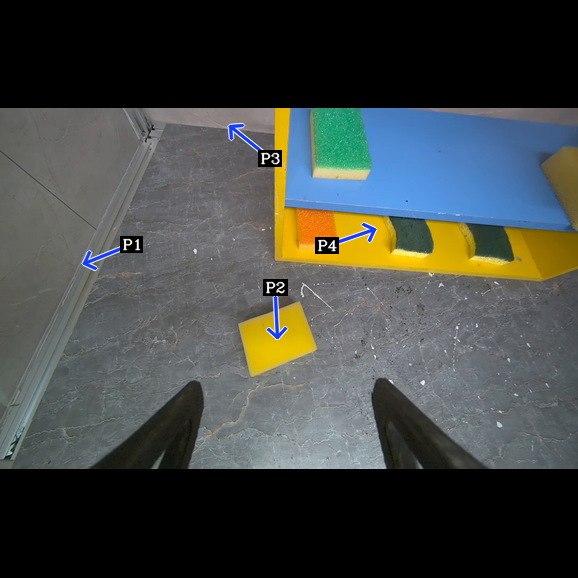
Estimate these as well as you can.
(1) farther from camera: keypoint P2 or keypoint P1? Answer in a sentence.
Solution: Keypoint P1 is deeper.
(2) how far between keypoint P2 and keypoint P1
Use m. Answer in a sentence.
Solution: The distance is about 0.414 meters.
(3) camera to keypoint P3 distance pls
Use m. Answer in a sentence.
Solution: The depth is 0.518 meters.
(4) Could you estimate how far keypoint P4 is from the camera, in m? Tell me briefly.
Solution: Around 0.393 meters.
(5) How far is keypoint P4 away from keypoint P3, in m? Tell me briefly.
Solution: Somewhere around 0.440 meters.
